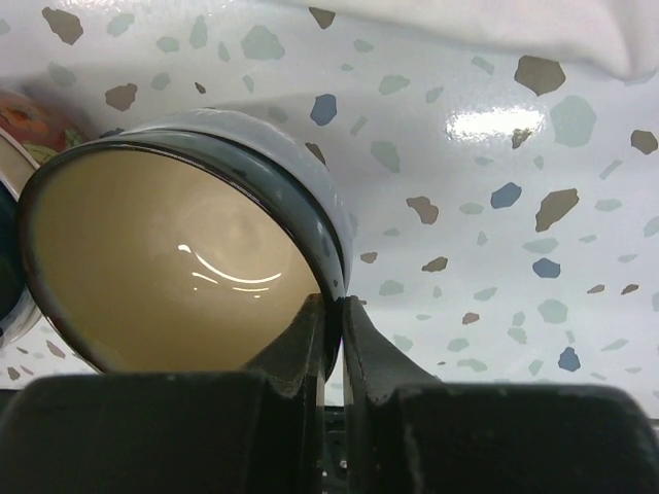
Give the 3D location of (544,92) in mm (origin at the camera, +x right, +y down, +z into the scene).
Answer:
(90, -71, 175)

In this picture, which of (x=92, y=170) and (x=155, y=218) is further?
(x=155, y=218)

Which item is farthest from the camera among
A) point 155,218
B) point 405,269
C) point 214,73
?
point 405,269

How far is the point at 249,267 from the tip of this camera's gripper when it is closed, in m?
0.057

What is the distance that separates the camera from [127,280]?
0.567ft

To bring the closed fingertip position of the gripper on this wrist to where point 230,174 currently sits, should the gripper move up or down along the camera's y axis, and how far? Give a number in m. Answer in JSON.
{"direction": "up", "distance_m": 0.039}

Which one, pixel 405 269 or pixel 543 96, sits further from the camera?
pixel 405 269

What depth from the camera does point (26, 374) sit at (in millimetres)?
365

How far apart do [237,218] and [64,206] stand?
66mm

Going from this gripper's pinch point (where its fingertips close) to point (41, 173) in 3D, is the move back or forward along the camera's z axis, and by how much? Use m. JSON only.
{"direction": "back", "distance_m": 0.021}

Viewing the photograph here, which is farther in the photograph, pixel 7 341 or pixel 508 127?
pixel 508 127

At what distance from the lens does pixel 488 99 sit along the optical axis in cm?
18.1

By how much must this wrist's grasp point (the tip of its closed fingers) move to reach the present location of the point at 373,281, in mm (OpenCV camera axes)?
(23, -1, 96)

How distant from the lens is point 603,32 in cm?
14.1

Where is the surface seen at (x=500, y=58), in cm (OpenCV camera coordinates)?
(7.0, -8.3, 17.1)

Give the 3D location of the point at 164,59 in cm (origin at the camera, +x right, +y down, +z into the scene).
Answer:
(-8.4, -9.4, 19.5)

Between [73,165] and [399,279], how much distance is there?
171 millimetres

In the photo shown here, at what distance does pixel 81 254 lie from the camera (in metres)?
0.158

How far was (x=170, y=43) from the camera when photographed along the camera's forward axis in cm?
19.0

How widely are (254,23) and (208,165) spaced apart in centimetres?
10.8

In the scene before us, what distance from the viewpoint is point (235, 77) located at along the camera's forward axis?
19.4 centimetres

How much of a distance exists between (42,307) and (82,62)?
5.02 inches

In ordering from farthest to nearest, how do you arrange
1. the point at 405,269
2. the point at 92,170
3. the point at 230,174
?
the point at 405,269 > the point at 92,170 > the point at 230,174

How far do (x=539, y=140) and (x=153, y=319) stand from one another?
193mm

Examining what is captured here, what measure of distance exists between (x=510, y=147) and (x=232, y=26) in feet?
0.460

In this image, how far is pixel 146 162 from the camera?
151 mm

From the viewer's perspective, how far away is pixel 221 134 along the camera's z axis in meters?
0.122
